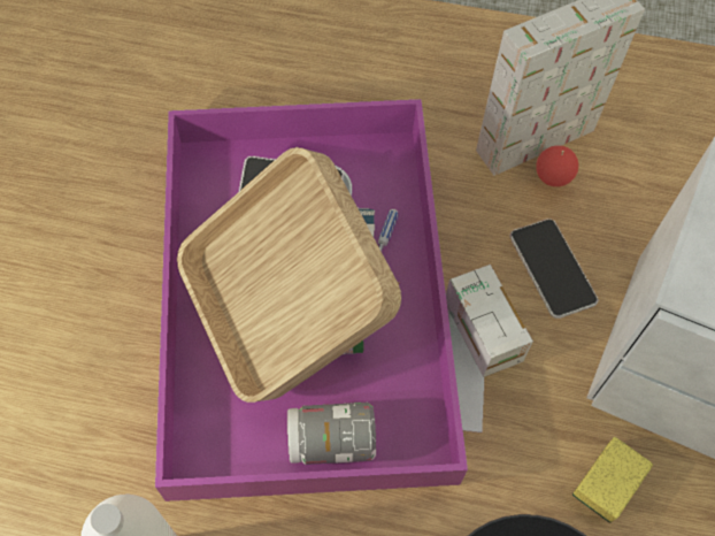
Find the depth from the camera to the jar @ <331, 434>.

1.15 meters

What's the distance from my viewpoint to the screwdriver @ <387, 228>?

1.37 meters

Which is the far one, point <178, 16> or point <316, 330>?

point <178, 16>

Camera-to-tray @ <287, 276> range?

1.20 meters

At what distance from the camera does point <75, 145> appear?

1.46 meters

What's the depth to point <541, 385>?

1.27 meters

